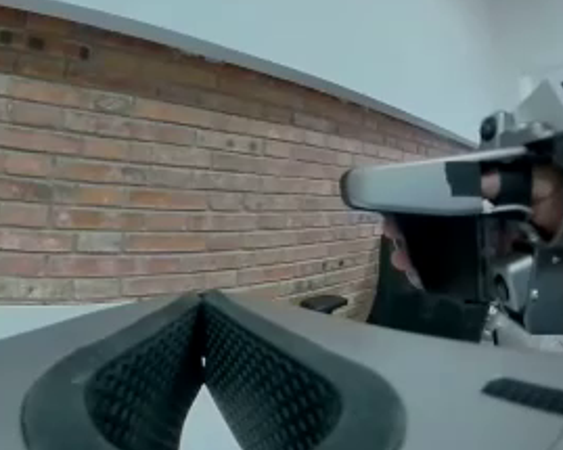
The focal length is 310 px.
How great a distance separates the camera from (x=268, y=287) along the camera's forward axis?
109.8 centimetres

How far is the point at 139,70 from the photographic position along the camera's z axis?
0.668 metres

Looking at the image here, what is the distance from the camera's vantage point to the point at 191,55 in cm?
75.6

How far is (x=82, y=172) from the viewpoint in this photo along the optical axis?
2.063 ft

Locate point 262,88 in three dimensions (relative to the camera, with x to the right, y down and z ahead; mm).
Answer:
(-48, -428, 943)

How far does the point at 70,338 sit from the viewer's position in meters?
0.073

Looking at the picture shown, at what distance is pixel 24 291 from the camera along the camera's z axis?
58.5 cm

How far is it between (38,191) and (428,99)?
1.643 meters

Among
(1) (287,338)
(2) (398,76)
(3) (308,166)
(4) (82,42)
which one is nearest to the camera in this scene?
(1) (287,338)

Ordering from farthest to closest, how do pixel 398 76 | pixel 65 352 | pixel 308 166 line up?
pixel 398 76 > pixel 308 166 > pixel 65 352

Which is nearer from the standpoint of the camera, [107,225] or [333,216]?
[107,225]

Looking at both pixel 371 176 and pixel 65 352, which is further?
pixel 371 176

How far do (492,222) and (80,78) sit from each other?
0.779m

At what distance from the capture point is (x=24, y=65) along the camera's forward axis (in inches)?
18.98

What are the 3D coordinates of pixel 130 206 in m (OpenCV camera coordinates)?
(-0.369, -0.036, 0.726)

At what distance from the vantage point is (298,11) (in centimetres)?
82.9

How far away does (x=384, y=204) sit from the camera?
0.576 feet

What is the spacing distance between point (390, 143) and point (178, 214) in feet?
3.688

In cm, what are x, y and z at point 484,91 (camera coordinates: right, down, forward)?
(160.0, -92.5, 218.0)

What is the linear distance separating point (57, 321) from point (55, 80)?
55.1 centimetres

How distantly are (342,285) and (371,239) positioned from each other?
0.857ft

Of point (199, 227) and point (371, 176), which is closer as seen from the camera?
point (371, 176)

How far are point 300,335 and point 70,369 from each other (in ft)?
0.192
